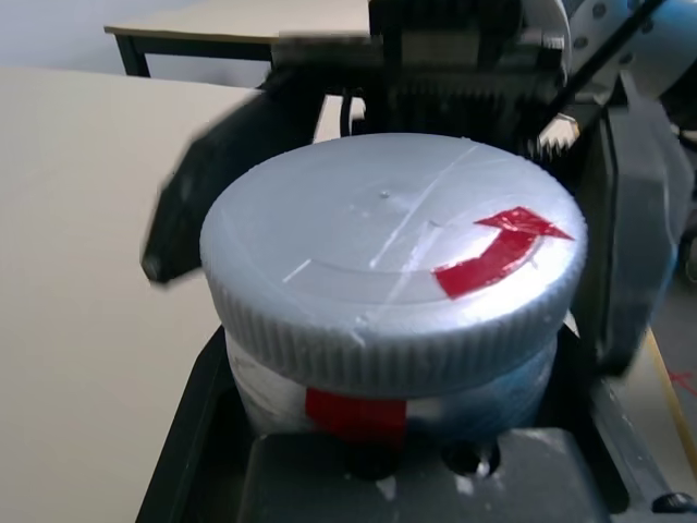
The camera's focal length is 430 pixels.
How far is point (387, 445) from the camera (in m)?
0.062
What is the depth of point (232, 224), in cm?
7.1
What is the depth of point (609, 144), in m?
0.101
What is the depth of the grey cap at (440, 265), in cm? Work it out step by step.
Actual size ≈ 5.7 cm
Edges: (203, 265), (582, 265)
Size in pixels = 582 - 203 = 379 px
Depth = focal length · actual size / size in pixels = 430 · 5.7 / 379 = 6.5 cm
